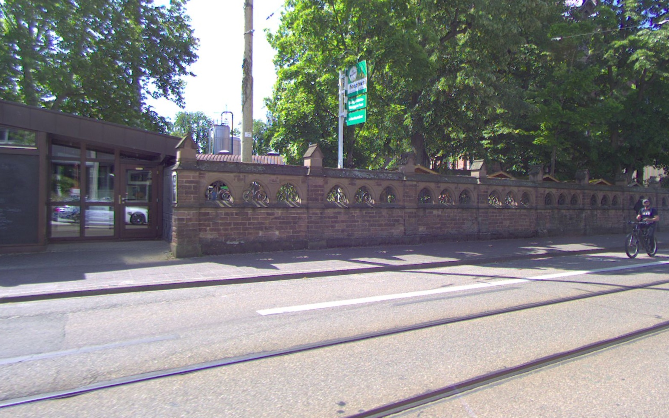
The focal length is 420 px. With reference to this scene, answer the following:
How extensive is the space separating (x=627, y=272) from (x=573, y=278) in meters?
1.81

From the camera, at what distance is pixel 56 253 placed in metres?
9.20

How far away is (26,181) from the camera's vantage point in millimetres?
9536

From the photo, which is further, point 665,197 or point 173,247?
point 665,197

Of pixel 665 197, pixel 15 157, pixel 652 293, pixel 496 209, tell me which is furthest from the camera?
pixel 665 197

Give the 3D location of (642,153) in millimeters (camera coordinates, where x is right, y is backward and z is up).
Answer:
(20616, -28293, 3573)

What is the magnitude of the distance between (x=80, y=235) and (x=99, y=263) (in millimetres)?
3056

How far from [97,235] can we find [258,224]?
447 cm

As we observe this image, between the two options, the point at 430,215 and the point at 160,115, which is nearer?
the point at 430,215

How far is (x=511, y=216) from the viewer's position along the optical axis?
16.6 m

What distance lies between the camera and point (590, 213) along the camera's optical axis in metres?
19.7

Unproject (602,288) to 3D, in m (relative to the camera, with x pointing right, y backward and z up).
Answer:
(4.71, -7.47, -1.34)

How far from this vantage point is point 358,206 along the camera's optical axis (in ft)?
41.6

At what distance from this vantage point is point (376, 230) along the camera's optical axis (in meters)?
13.1

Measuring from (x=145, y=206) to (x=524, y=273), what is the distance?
1047 cm

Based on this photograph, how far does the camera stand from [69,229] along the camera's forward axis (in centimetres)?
1225

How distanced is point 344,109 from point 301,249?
4.37 m

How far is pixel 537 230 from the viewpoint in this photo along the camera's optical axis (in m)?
17.2

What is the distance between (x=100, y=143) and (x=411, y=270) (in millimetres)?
8866

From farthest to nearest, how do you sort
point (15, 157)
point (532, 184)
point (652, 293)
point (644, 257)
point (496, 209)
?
point (532, 184)
point (496, 209)
point (644, 257)
point (15, 157)
point (652, 293)

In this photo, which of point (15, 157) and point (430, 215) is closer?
point (15, 157)

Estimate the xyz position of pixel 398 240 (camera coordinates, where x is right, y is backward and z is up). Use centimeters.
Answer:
(206, -1349, -96)

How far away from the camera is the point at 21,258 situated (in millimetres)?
8702
